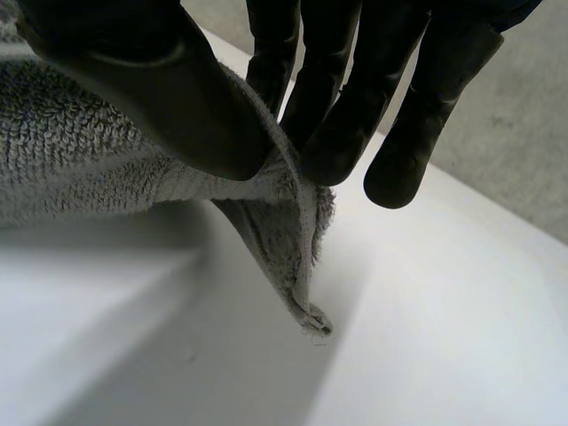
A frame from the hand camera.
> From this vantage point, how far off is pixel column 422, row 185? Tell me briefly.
Estimated at 466 mm.
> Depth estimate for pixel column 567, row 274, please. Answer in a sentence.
It's about 439 mm away.
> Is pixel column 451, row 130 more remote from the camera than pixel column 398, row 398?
Yes.
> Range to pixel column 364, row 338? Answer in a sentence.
I'd say 197 mm.
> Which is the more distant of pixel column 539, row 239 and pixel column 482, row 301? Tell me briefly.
Farther: pixel column 539, row 239
